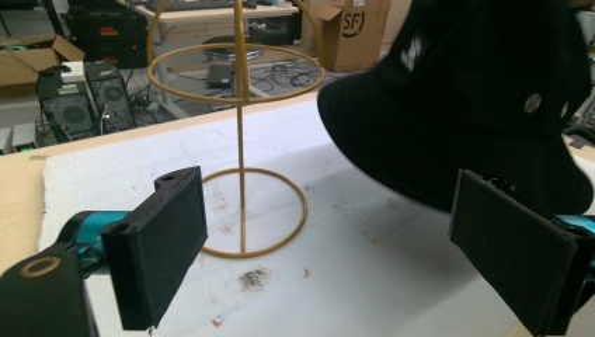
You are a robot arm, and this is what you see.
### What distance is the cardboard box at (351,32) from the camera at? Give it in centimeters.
The camera is 265.3 centimeters from the cardboard box at (351,32).

